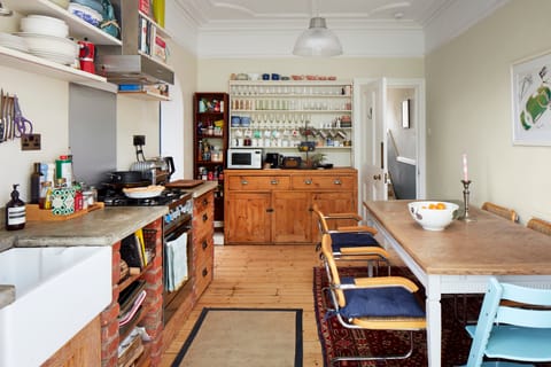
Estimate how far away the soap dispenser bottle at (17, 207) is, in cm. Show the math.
Edges: (16, 183), (15, 230)
True size ≈ 20.8 cm
Apparent size = sqrt((16 - 15)^2 + (230 - 183)^2) = 47 px
Focal length ≈ 420 px
Depth = focal length * true size / apparent size = 420 * 20.8 / 47 = 185.9 cm
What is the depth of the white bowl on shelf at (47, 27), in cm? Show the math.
Edges: (20, 23), (68, 28)
True size ≈ 23.7 cm
Apparent size = sqrt((68 - 20)^2 + (28 - 23)^2) = 48 px
Depth = focal length * true size / apparent size = 420 * 23.7 / 48 = 207.4 cm
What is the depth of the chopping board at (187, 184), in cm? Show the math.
Edges: (165, 184), (203, 183)
True size ≈ 32.3 cm
Apparent size = sqrt((203 - 165)^2 + (184 - 183)^2) = 38 px
Depth = focal length * true size / apparent size = 420 * 32.3 / 38 = 357.0 cm
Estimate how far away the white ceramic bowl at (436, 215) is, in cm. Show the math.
Edges: (407, 205), (459, 208)
True size ≈ 31.6 cm
Apparent size = sqrt((459 - 407)^2 + (208 - 205)^2) = 52 px
Depth = focal length * true size / apparent size = 420 * 31.6 / 52 = 255.2 cm
